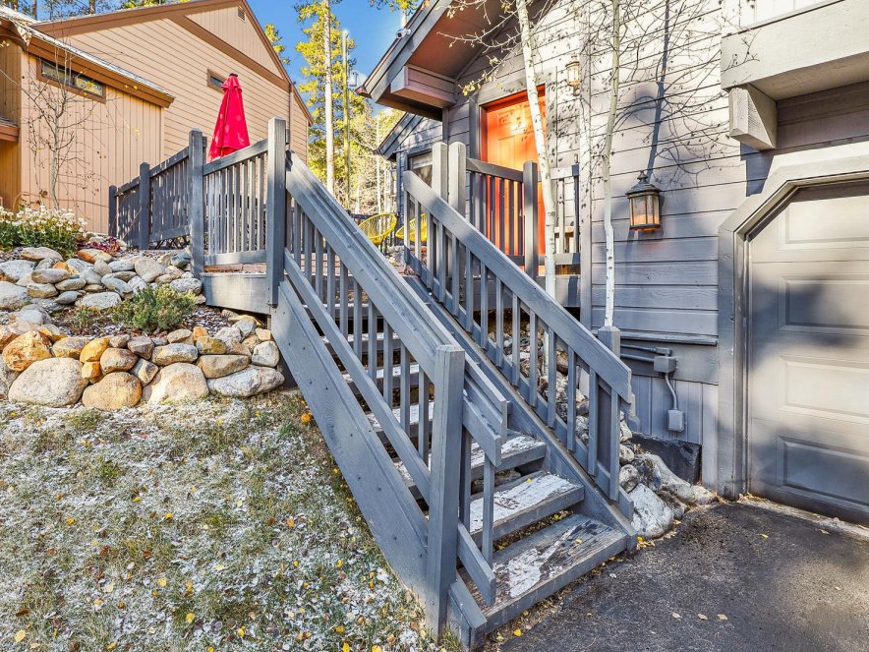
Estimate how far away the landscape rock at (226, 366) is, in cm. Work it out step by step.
Opposite edges: (196, 365), (249, 363)
Physical size ≈ 35.9 cm
Size in the image = sqrt((249 - 196)^2 + (365 - 363)^2) = 53 px
Focal length ≈ 490 px
Distance = focal length * physical size / size in the image = 490 * 35.9 / 53 = 331.9 cm
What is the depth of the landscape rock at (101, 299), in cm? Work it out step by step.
Opposite edges: (75, 304), (121, 298)
Physical size ≈ 35.7 cm
Size in the image = sqrt((121 - 75)^2 + (304 - 298)^2) = 46 px
Distance = focal length * physical size / size in the image = 490 * 35.7 / 46 = 380.3 cm
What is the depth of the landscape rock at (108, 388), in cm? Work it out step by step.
Opposite edges: (83, 392), (142, 391)
Physical size ≈ 36.5 cm
Size in the image = sqrt((142 - 83)^2 + (392 - 391)^2) = 59 px
Distance = focal length * physical size / size in the image = 490 * 36.5 / 59 = 303.1 cm
